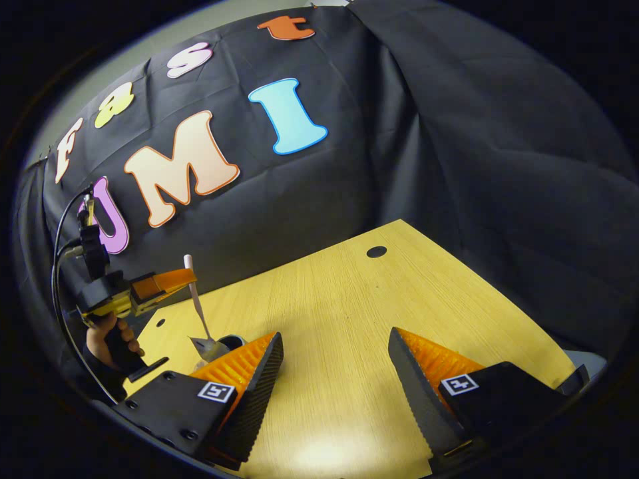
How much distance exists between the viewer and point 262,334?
390mm

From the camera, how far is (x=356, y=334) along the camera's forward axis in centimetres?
31.3

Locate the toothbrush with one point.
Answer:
(197, 303)

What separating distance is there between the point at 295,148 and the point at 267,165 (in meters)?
0.100

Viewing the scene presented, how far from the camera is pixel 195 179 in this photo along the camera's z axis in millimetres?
559

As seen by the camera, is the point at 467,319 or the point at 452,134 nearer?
the point at 467,319

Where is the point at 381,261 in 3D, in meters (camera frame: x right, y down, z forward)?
(0.148, 0.058, 0.489)

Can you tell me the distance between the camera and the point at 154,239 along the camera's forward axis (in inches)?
22.96

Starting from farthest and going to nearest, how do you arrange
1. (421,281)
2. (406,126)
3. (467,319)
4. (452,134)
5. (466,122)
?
(406,126) > (452,134) > (466,122) > (421,281) > (467,319)

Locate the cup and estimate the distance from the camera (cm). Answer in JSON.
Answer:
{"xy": [232, 341], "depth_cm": 27.3}

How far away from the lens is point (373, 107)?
557 millimetres

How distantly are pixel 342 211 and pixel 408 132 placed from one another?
39.5 cm

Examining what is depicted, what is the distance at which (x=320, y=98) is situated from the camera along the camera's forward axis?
1.746 ft

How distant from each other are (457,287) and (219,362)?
0.369m

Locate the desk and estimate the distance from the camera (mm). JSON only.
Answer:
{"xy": [338, 319], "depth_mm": 364}

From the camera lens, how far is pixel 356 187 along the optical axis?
637mm

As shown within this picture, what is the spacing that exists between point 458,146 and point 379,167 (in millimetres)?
286

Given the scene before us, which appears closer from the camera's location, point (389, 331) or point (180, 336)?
point (389, 331)

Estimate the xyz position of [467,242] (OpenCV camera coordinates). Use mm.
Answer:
(546, 9, 651)

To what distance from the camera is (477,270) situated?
64.7 cm
